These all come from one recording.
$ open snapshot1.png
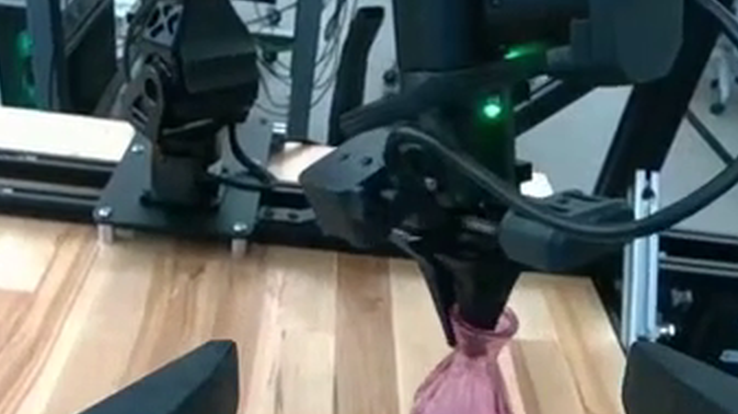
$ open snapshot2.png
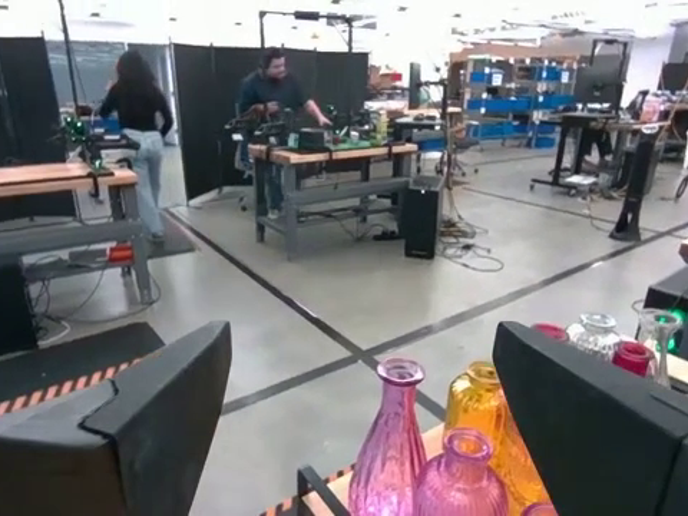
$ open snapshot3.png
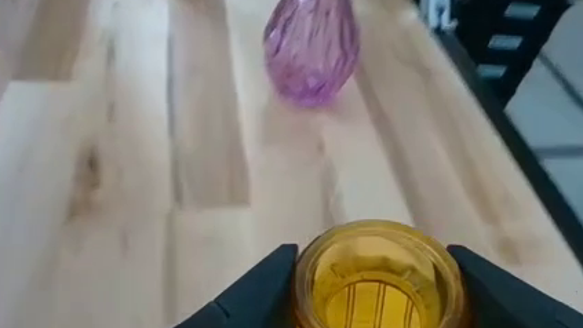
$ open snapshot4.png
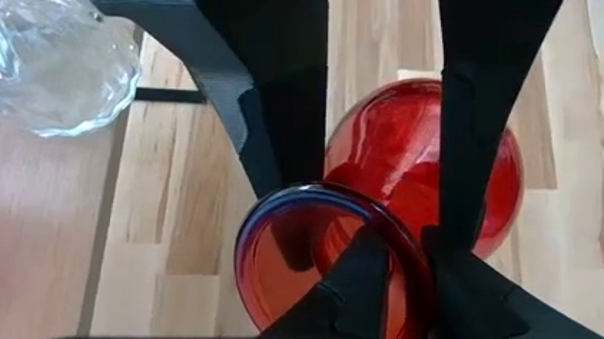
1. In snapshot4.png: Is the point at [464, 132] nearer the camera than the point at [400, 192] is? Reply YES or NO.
YES
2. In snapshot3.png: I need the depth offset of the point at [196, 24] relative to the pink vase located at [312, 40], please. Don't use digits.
nine centimetres
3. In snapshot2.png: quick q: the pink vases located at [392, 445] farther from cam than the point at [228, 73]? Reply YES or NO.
NO
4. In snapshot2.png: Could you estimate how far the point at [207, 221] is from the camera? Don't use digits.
four hundred sixty-four centimetres
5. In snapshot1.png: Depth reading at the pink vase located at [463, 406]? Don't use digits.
forty centimetres
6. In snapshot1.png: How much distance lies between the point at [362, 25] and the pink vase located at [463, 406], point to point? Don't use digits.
one hundred centimetres
